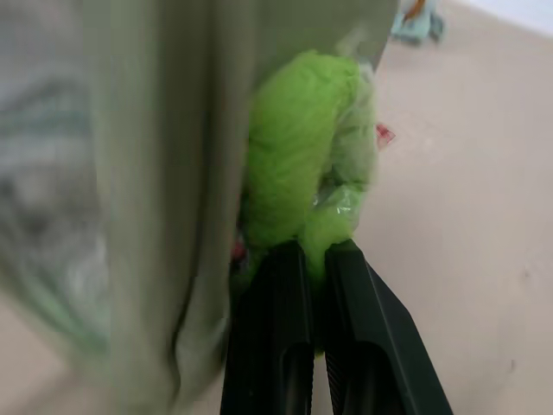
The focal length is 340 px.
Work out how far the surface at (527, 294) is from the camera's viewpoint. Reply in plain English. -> In camera coordinates, the surface at (527, 294) has a depth of 6.8 inches.
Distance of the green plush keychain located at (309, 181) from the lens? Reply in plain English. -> The distance from the camera to the green plush keychain located at (309, 181) is 3.1 inches.
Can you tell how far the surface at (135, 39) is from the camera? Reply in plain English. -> The distance from the camera to the surface at (135, 39) comes out to 2.5 inches.
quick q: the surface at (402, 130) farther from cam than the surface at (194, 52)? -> Yes.
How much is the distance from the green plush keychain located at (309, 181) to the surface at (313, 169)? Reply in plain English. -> The actual distance between the green plush keychain located at (309, 181) and the surface at (313, 169) is close to 0.1 inches.
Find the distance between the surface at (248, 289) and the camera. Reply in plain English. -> From the lens, the surface at (248, 289) is about 2.8 inches away.
